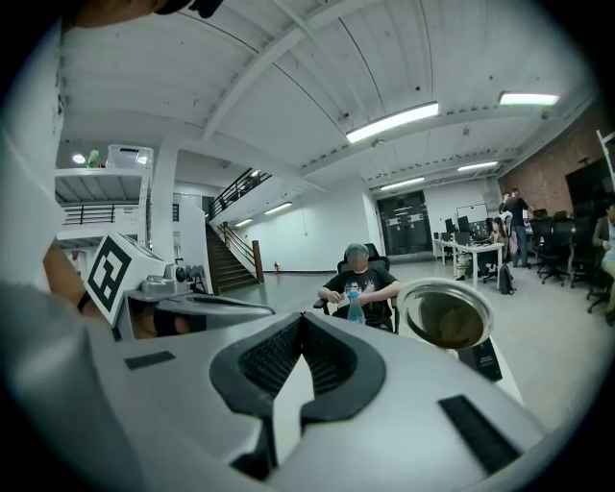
Q: The point at (252, 287) vs the point at (233, 126), which is nearer the lens? Tell me briefly.
A: The point at (233, 126) is closest.
Q: How far into the scene is the point at (336, 178), counting from the camera? Tell me briefly.
A: Looks like 12.1 feet.
Q: depth from camera for the point at (376, 183)
Tell me briefly.
A: About 12.9 feet.
Q: Need depth of the point at (258, 245) from the camera. Tell me briefly.
A: It's 13.6 feet away.
Q: how far away is the point at (286, 192) from the camera in this shot
Tell me briefly.
A: The point at (286, 192) sits about 13.2 feet away.
Q: how far away is the point at (333, 184) from the camera in this shot
Tell me briefly.
A: Roughly 12.8 feet.
